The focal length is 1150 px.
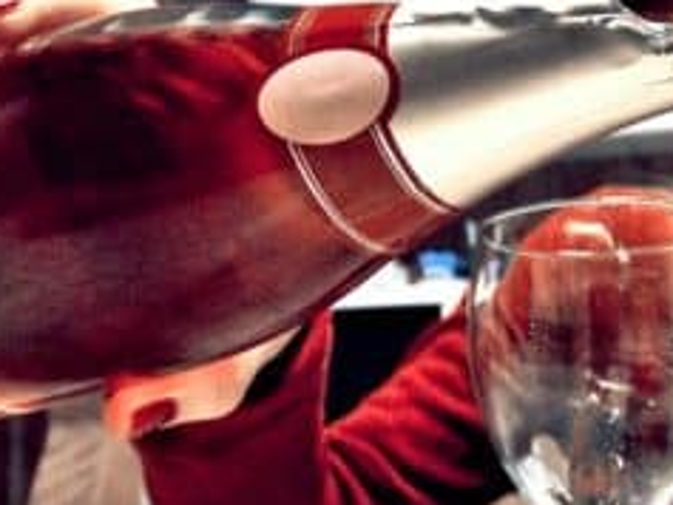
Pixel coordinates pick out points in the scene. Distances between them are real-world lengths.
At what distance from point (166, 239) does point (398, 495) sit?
0.39m

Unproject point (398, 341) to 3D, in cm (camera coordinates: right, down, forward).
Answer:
(10, 13, 174)

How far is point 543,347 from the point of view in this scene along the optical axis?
36 cm

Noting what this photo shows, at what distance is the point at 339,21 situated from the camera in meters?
0.44

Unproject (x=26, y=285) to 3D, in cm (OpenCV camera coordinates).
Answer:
(-10, 1, 44)

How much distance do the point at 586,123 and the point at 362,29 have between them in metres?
0.09

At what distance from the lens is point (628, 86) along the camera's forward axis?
41 centimetres

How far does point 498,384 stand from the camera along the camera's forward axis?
37cm

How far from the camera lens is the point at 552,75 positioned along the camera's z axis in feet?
1.36

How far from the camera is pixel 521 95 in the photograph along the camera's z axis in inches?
16.4

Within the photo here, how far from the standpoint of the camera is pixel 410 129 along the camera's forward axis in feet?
1.38

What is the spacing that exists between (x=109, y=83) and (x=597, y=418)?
0.22 metres

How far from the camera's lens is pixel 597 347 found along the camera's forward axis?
1.18ft

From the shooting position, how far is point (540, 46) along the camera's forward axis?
410 millimetres

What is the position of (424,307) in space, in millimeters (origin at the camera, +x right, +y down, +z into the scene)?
(131, 81, 1691)

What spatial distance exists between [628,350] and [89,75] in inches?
8.9

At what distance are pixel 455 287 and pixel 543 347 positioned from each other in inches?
50.3

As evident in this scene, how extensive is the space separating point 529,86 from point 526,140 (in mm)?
23
